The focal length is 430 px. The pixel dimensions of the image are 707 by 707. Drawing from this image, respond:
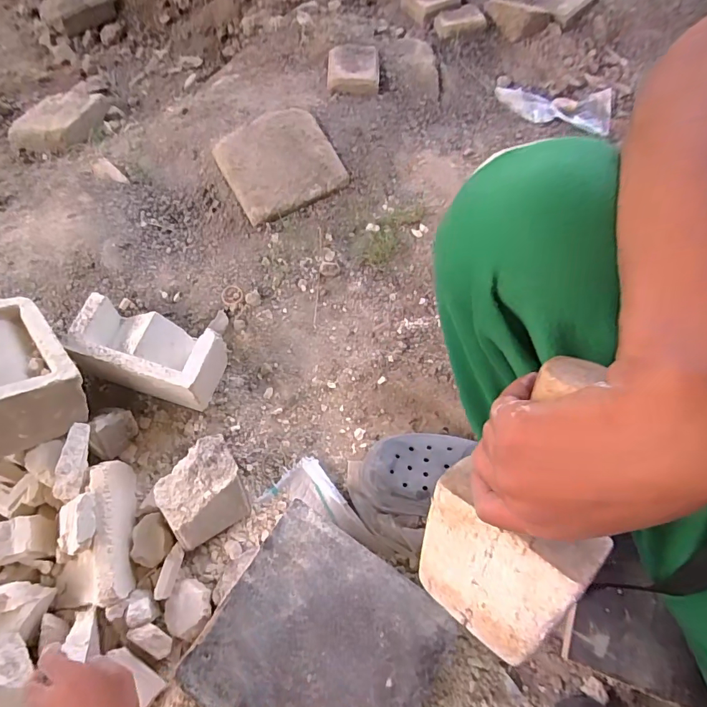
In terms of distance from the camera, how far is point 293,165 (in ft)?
2.661

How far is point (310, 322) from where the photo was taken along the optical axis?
0.740m

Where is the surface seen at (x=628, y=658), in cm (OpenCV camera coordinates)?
(29.1, 32.6, 46.0)

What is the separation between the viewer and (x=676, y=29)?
3.589 ft

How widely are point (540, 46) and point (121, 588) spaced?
1327 millimetres

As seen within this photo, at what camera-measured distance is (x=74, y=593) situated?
1.651ft

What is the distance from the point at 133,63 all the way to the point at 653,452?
156.3 centimetres

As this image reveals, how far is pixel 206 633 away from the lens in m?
0.464

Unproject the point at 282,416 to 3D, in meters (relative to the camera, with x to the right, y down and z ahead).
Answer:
(-0.114, 0.103, 0.672)

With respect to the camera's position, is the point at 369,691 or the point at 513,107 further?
the point at 513,107

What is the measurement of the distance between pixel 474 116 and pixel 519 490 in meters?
0.944

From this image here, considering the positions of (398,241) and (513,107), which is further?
(513,107)

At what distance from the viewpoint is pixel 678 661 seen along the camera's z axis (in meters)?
0.456

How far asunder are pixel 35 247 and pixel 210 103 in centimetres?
48.2

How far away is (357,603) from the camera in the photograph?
49.3 cm

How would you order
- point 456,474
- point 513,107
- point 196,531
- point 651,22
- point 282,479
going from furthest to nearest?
1. point 651,22
2. point 513,107
3. point 282,479
4. point 196,531
5. point 456,474

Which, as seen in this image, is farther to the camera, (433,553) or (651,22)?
(651,22)

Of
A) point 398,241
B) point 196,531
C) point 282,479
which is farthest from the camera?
point 398,241

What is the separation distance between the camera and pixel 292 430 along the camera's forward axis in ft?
2.177

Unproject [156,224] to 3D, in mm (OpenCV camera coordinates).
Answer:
(-373, -239, 813)

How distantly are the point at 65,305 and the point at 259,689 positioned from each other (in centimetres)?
64.2

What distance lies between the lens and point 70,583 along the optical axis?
1.670ft

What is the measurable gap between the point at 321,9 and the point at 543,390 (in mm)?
1226
